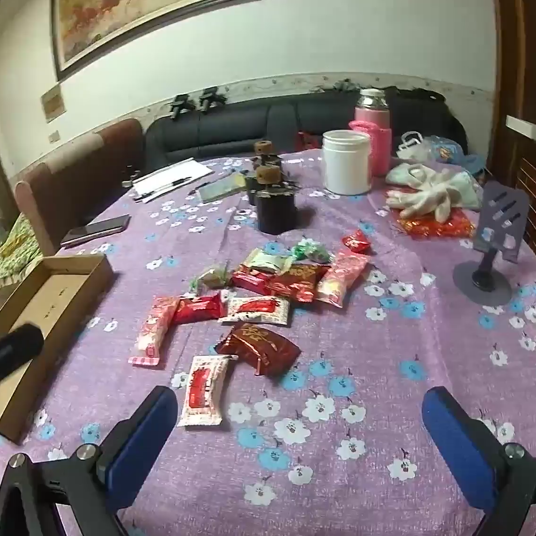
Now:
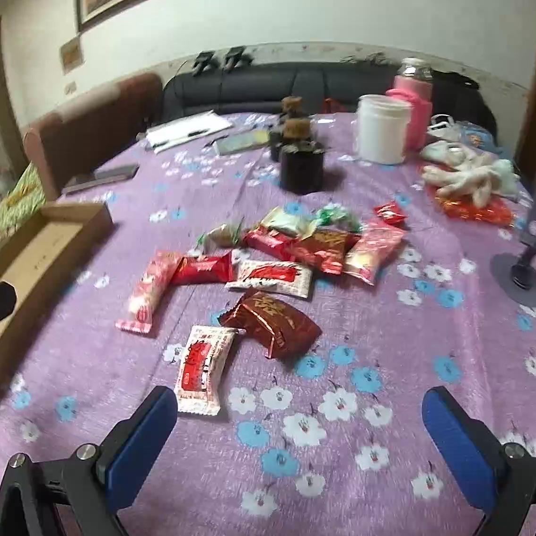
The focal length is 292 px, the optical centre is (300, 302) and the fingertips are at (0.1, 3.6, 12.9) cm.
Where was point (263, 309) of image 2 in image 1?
[250, 337]
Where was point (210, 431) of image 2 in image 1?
[215, 440]
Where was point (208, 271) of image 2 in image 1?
[203, 310]
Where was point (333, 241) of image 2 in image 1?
[305, 274]
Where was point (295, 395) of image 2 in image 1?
[282, 404]
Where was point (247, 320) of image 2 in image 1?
[237, 347]
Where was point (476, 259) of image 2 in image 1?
[435, 272]
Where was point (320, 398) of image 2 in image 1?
[304, 405]
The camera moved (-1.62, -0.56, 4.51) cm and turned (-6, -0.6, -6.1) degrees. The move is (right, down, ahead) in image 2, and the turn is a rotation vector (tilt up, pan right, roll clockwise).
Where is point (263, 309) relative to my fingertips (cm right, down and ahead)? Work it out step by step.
In image 1: (250, 337)
Lens distortion: too large to triangulate
Depth by eye ≈ 20.6 cm
Right of the camera = (x - centre x) · depth / focal length = (263 - 300) · 20.6 / 292 = -2.6 cm
Down from the camera = (y - centre y) · depth / focal length = (309 - 302) · 20.6 / 292 = 0.5 cm
From the fingertips = (right, down, depth) - fingertips = (-2.6, 0.5, 20.6) - (0.1, 3.6, 12.9) = (-2.7, -3.1, 7.7) cm
Between the fingers? no
